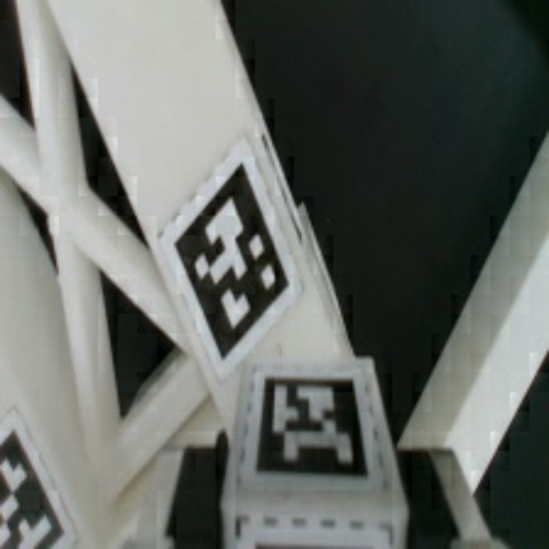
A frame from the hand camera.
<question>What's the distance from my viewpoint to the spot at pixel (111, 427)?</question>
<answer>Approximately 0.109 meters</answer>
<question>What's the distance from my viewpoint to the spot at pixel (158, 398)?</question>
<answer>Approximately 0.105 meters</answer>
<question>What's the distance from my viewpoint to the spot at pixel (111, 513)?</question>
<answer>Approximately 0.109 meters</answer>
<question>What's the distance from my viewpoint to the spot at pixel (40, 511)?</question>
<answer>Approximately 0.101 meters</answer>
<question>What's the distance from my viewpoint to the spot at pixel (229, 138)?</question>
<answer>Approximately 0.088 meters</answer>
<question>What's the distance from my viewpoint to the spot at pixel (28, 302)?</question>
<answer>Approximately 0.104 meters</answer>
